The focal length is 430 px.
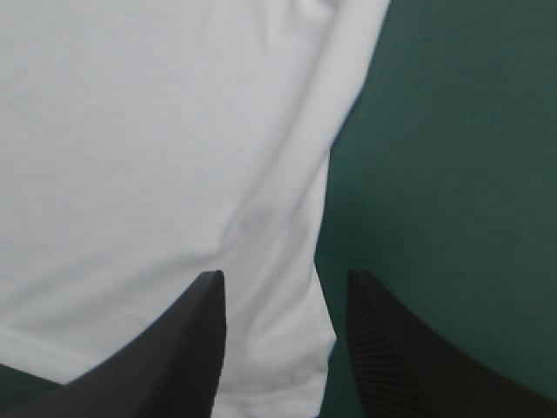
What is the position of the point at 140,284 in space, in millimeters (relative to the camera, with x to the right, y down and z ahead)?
(-86, 60, 272)

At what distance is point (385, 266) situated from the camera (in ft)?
0.845

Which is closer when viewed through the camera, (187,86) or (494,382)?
(494,382)

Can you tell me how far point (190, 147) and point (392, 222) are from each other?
0.135 meters

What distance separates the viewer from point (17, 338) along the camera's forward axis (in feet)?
0.917

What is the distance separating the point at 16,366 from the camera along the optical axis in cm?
28.0

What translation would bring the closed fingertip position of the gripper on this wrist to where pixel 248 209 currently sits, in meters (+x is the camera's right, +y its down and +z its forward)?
(-0.020, -0.019, 0.145)

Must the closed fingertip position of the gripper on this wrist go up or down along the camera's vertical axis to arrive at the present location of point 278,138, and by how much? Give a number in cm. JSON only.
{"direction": "up", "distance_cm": 6.4}

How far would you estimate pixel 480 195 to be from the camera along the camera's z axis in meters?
0.253

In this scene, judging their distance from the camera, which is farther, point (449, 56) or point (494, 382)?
point (449, 56)

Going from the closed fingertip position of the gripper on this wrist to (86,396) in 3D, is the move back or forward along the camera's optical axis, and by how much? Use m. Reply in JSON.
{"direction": "back", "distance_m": 0.058}

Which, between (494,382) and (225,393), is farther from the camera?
(225,393)

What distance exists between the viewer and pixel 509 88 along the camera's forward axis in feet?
0.840

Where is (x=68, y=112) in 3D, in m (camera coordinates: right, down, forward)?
(-0.140, -0.051, 0.289)

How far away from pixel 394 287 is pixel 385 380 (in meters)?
0.180

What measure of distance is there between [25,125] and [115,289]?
0.417 ft

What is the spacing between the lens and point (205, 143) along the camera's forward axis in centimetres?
27.5

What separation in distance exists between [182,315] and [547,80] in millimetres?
257

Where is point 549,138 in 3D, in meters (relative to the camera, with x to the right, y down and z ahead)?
(0.157, -0.029, 0.251)

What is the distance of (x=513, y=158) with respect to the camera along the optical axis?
0.252 meters

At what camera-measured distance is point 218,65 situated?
0.916 ft

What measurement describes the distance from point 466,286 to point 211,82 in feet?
0.654

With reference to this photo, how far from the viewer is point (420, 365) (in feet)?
0.243

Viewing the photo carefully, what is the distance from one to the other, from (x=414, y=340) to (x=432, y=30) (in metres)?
0.232

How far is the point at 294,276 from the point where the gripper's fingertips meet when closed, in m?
0.135
